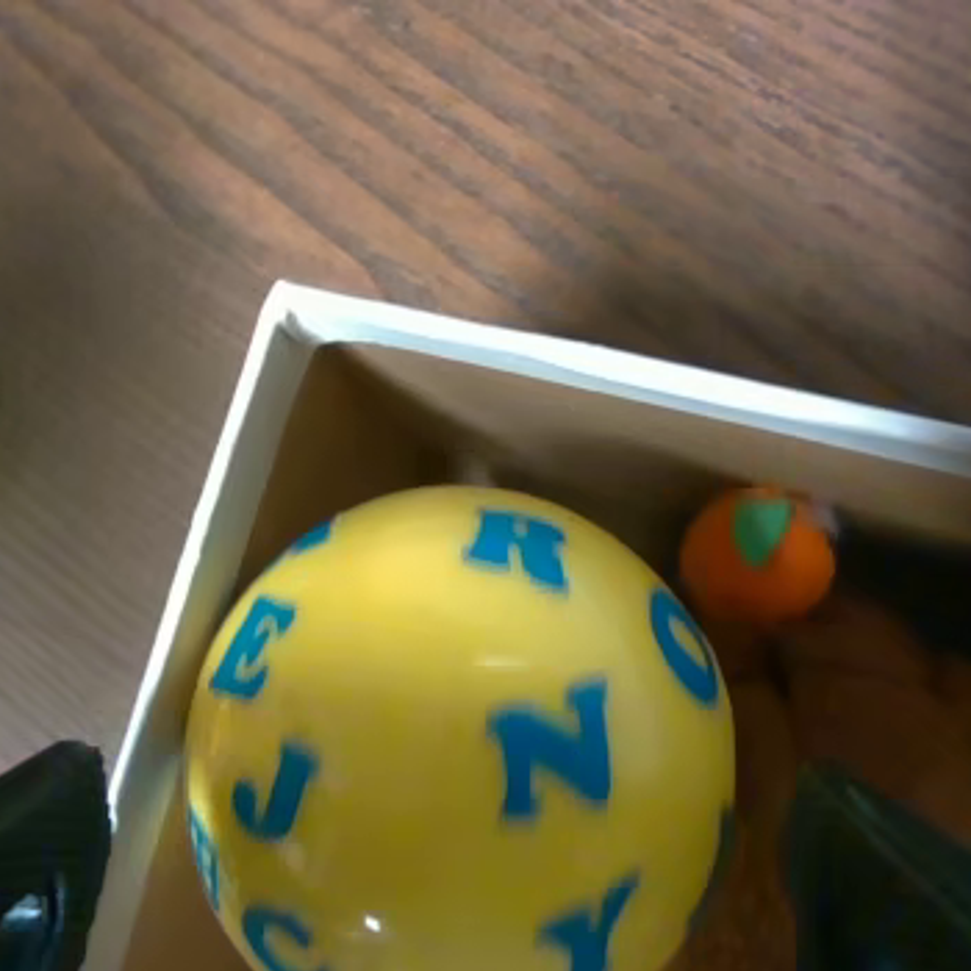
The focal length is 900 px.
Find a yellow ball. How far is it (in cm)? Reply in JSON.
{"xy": [461, 750], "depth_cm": 8.4}
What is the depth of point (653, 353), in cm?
20.2
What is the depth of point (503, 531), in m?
0.10
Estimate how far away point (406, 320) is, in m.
0.10
